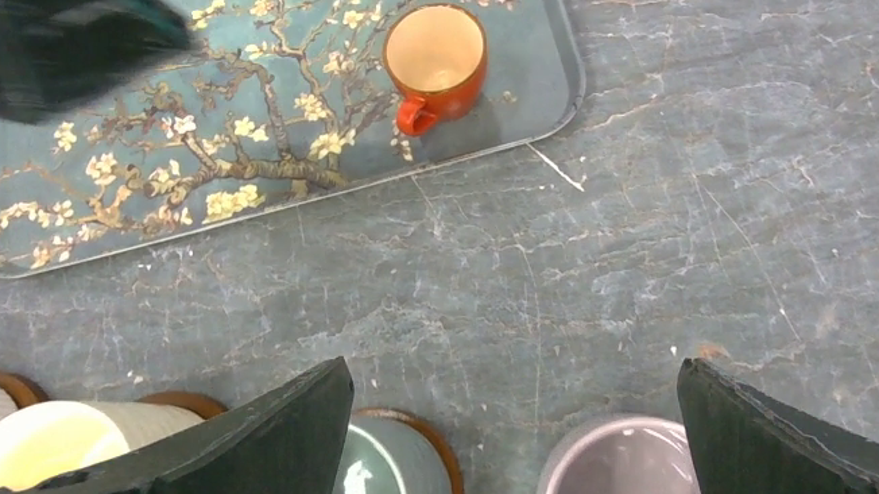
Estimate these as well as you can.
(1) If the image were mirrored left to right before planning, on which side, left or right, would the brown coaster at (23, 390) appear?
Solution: Right.
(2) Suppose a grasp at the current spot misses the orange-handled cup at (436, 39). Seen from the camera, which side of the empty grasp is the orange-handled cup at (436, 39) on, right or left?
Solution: Left.
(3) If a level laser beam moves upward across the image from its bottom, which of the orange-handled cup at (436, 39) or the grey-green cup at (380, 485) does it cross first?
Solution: The grey-green cup.
